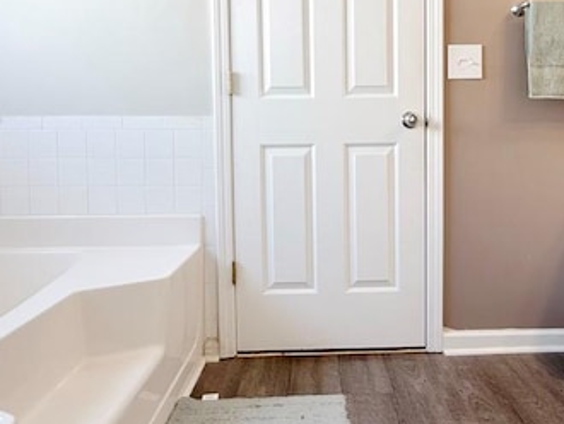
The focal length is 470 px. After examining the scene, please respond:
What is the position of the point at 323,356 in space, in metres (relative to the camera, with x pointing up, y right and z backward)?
(-0.55, 0.17, -1.88)

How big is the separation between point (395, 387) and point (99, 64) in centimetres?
157

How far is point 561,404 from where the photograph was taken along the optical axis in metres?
1.48

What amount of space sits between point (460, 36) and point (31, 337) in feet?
5.37

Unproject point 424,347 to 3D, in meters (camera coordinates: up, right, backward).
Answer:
(-0.52, 0.57, -1.87)

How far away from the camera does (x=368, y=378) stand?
1706 millimetres

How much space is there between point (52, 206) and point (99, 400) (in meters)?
0.94

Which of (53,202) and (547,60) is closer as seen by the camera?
(547,60)

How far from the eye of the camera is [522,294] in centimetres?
182

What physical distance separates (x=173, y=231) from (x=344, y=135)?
2.43 feet

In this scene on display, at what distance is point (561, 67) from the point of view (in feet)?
5.17

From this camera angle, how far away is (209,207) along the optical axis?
185 cm

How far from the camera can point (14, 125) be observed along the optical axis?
1846mm

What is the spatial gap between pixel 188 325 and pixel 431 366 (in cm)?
89

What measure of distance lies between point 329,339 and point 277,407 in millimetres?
407

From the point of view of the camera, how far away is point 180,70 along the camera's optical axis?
178cm

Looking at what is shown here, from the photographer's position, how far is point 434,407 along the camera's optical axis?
59.4 inches

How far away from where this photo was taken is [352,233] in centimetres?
182

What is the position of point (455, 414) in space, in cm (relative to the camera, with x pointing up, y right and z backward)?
(-61, 54, -147)
